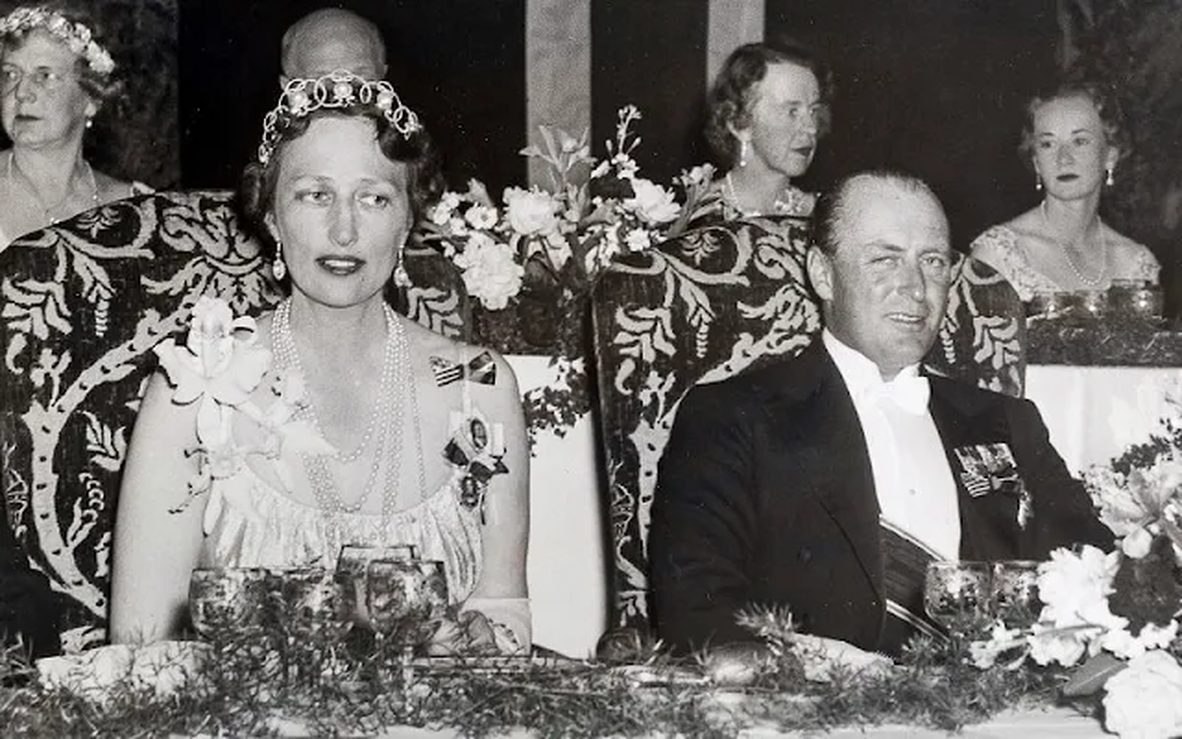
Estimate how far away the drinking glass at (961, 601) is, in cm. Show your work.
Endpoints: (957, 561), (957, 632)
True size ≈ 10.8 cm
Size in the image = 632 - 561 = 71 px
Focal length ≈ 1820 px
Distance from the camera = focal length · true size / size in the image = 1820 · 10.8 / 71 = 276.8 cm
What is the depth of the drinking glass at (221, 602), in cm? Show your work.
Endpoints: (191, 579), (262, 579)
True size ≈ 9.9 cm
Size in the image = 262 - 191 = 71 px
Distance from the camera = focal length · true size / size in the image = 1820 · 9.9 / 71 = 253.8 cm
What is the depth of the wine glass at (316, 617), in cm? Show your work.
Endpoints: (312, 569), (323, 678)
True size ≈ 15.3 cm
Size in the image = √((323 - 312)² + (678 - 569)²) = 110 px
Distance from the camera = focal length · true size / size in the image = 1820 · 15.3 / 110 = 253.1 cm
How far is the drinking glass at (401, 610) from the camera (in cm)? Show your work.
Endpoints: (405, 561), (405, 675)
True size ≈ 16.3 cm
Size in the image = 675 - 561 = 114 px
Distance from the camera = focal length · true size / size in the image = 1820 · 16.3 / 114 = 260.2 cm
